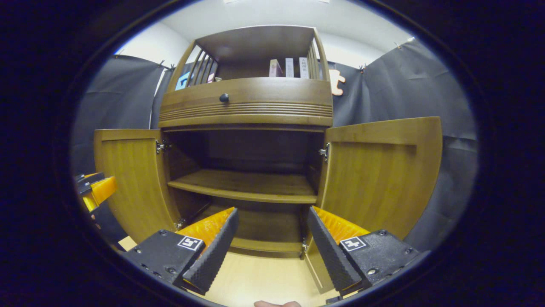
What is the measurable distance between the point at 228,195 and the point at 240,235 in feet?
1.016

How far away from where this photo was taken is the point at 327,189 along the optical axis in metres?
0.302

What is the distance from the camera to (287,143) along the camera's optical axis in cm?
61.6

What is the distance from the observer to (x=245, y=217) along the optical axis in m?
0.652

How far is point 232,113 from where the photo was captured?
0.311 m

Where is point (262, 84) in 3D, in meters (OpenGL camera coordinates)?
(-0.027, 0.211, -0.305)

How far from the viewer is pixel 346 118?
2.746ft

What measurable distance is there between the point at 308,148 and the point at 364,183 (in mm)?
417

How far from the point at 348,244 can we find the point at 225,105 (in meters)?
0.371

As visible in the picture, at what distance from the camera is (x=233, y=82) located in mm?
308

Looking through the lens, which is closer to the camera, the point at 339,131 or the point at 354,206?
the point at 354,206

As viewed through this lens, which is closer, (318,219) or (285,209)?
(318,219)

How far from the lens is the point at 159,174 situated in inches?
13.12

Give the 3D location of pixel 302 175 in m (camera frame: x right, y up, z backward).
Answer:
(0.129, -0.093, -0.583)

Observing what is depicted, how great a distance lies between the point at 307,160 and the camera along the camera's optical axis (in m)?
0.565

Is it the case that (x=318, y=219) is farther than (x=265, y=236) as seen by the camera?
No

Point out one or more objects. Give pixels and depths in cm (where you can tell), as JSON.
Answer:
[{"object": "wooden shoe cabinet", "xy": [247, 106], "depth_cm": 30.8}, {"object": "dark knob", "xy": [224, 98], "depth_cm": 29.8}, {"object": "light wooden floor", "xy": [259, 277]}, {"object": "shelf", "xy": [247, 186], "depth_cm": 43.3}]

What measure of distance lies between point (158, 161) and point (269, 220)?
1.945 feet
